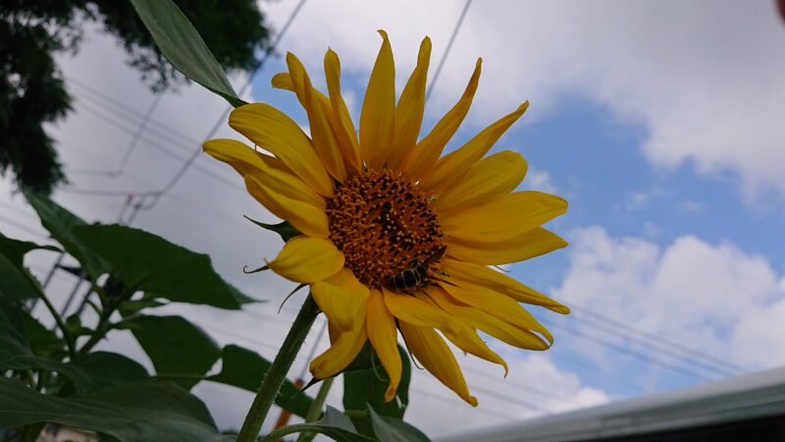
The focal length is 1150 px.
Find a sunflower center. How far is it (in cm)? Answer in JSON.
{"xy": [385, 229], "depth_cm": 38.2}
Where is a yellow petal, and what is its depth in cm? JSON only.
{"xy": [379, 109], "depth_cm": 36.5}
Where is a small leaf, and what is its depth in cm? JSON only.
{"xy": [160, 266], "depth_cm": 44.4}
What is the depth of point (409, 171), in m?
0.385
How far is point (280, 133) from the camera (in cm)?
34.1
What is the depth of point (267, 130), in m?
0.339
